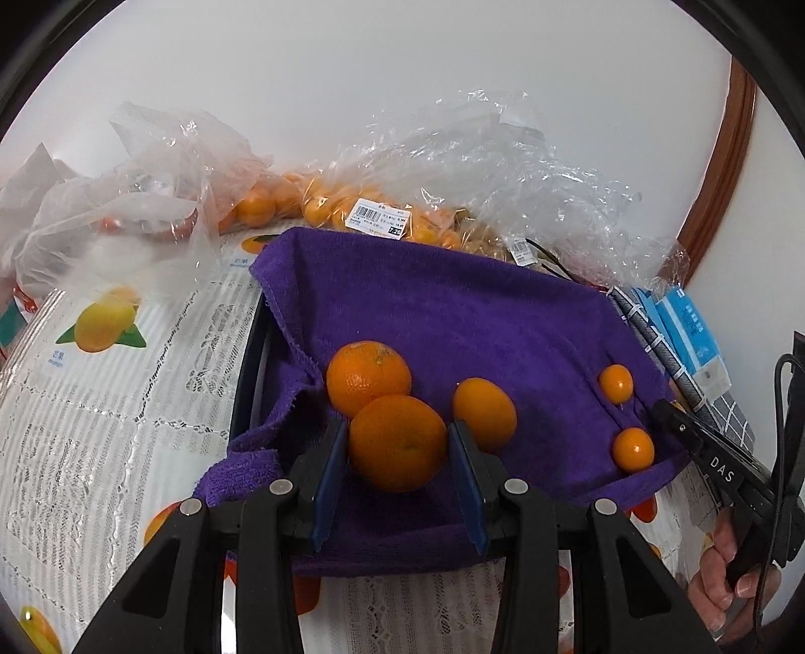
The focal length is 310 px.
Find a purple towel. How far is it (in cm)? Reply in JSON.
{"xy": [462, 316], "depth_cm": 24.1}
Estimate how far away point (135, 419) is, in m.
0.118
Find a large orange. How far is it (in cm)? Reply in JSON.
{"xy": [398, 436], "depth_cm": 11.0}
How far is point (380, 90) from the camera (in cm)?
26.8
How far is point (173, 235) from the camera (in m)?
0.204
